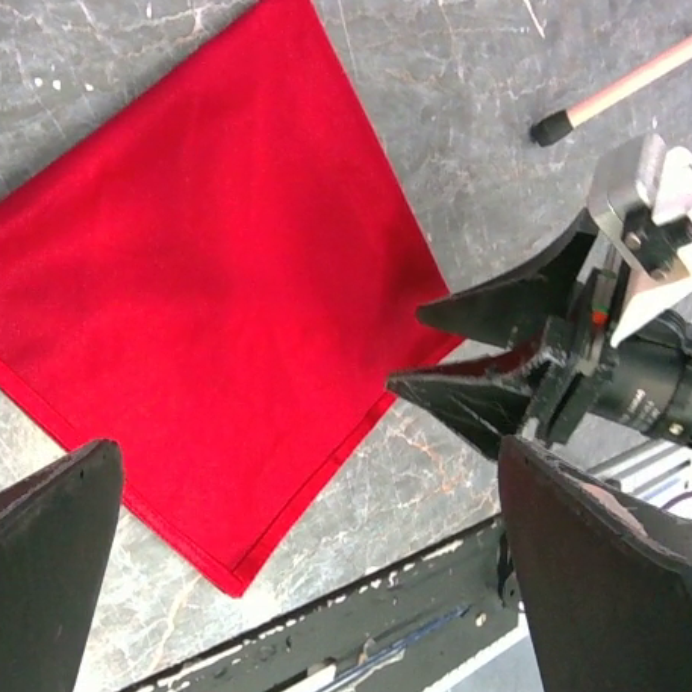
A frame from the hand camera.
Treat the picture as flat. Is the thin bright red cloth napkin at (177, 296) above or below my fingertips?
above
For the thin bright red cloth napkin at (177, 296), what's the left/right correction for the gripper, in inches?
2.5 left
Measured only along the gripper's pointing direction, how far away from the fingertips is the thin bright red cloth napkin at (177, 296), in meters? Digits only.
0.146
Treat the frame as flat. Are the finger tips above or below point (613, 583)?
above
